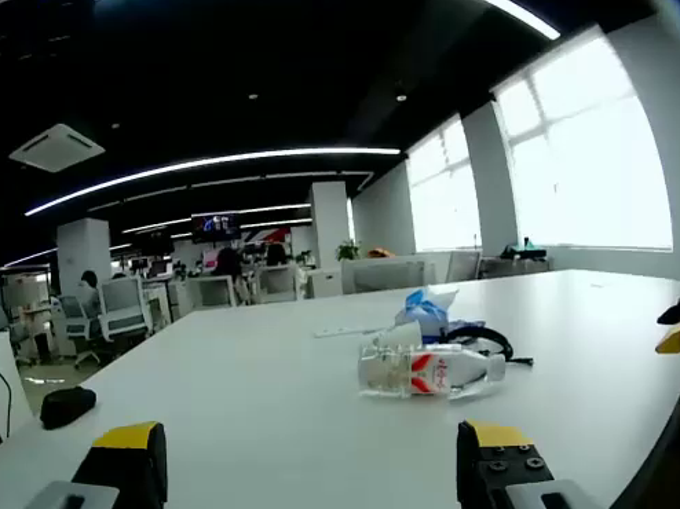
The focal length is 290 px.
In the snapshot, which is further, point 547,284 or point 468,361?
point 547,284

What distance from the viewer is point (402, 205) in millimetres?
5542

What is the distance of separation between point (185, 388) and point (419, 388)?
32.5 centimetres

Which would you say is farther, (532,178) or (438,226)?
(438,226)

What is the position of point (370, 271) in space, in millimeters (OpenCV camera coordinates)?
(157, 86, 1471)

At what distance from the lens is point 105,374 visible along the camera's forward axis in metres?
0.370

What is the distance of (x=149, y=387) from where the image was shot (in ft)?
1.125

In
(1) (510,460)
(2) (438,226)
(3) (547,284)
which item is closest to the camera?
(1) (510,460)

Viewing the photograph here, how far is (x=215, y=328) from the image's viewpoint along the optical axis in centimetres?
76.0

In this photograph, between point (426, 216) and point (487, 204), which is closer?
point (487, 204)

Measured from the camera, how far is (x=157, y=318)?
325.6 centimetres

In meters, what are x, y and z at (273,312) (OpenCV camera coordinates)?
(-0.229, 0.199, 0.963)

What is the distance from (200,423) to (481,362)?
13.02 inches

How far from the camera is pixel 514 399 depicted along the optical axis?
0.257 meters

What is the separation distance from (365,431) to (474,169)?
3.873m

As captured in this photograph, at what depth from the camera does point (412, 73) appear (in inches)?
126.50

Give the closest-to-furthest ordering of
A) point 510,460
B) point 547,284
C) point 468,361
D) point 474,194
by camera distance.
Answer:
point 510,460, point 468,361, point 547,284, point 474,194

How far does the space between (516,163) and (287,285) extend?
2.999 meters

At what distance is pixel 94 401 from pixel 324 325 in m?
0.556

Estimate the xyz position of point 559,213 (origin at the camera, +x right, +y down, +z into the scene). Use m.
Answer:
(2.131, -0.467, 2.216)

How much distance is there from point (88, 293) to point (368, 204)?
556.3 centimetres

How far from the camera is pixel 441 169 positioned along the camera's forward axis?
14.174 ft

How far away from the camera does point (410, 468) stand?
180 millimetres
